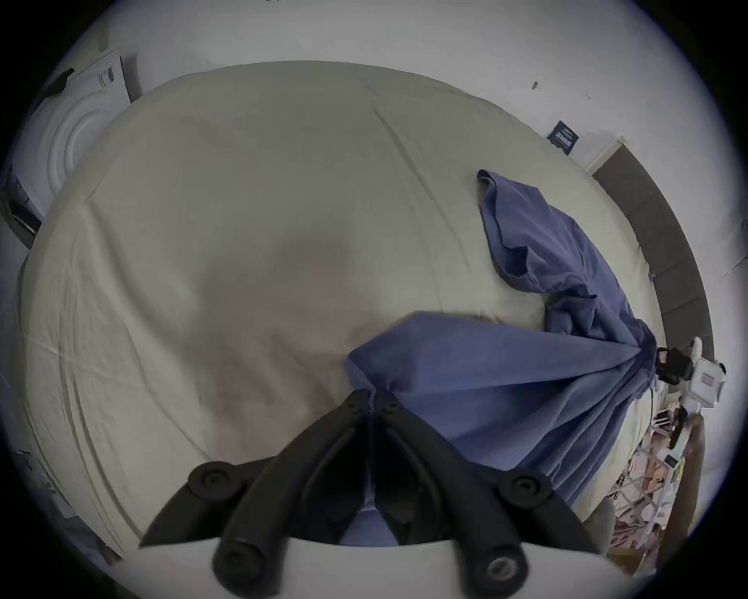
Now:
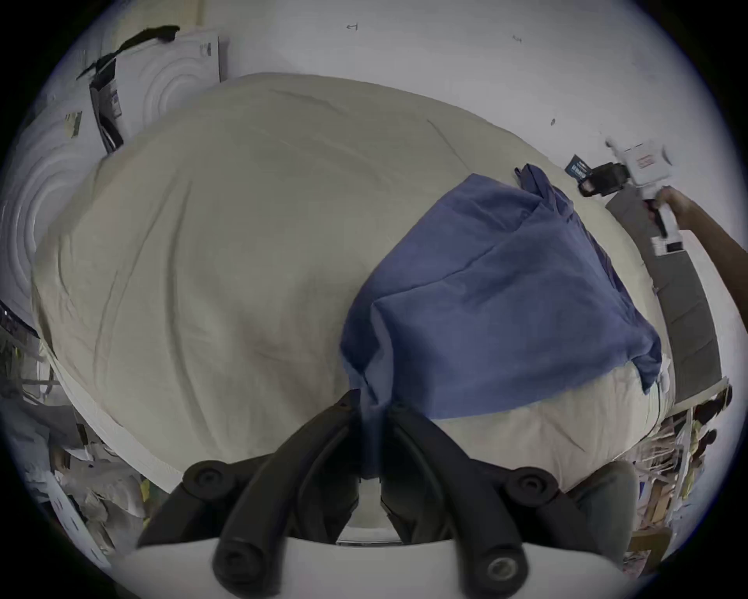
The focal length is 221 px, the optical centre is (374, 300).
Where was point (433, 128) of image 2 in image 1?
[379, 128]
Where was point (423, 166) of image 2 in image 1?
[351, 266]
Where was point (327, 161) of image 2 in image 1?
[182, 328]
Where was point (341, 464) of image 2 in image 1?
on the gripper
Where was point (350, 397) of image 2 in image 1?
on the gripper
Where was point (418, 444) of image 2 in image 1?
on the gripper
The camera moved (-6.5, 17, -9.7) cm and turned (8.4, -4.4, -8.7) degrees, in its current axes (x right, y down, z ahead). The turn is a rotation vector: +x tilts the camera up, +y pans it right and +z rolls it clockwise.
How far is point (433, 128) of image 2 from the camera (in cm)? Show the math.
In image 1: (379, 128)
Lens distortion: too large to triangulate
Depth ≈ 34.7 cm
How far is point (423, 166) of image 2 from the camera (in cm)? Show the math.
In image 1: (351, 266)
Lens distortion: too large to triangulate
Depth ≈ 24.6 cm
